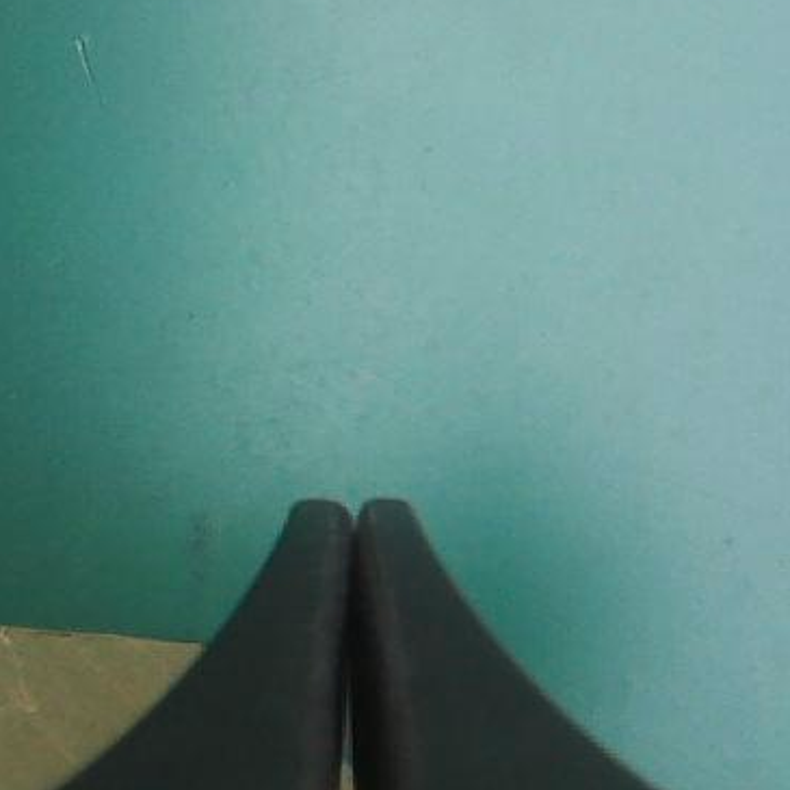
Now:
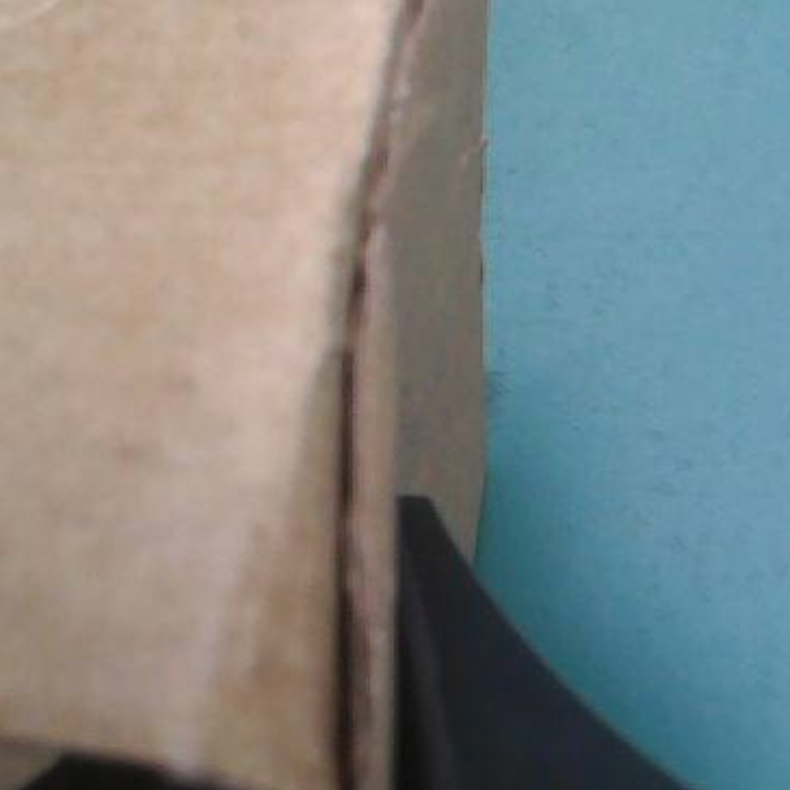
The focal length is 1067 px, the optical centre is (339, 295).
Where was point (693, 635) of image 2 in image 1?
hidden
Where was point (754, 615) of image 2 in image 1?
hidden
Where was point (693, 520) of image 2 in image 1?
hidden
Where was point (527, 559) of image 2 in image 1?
hidden
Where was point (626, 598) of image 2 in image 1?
hidden
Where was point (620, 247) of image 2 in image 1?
[297, 379]
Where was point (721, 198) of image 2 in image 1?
[378, 319]
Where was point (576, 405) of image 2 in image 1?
hidden
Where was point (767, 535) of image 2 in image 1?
hidden
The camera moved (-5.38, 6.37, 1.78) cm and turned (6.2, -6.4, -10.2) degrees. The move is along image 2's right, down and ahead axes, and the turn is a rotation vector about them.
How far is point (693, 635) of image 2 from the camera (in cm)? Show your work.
In image 1: hidden, so can't triangulate
Estimated depth ≈ 23.0 cm
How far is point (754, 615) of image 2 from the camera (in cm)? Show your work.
In image 1: hidden, so can't triangulate
Estimated depth ≈ 22.8 cm
